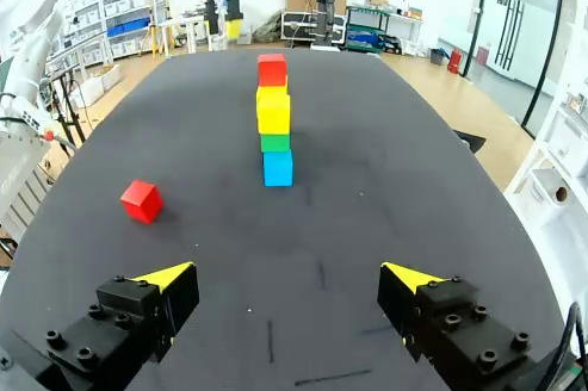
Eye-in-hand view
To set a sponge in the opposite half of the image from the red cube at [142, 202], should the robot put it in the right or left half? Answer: Right
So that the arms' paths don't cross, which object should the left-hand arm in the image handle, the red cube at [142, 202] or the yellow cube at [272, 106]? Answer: The red cube
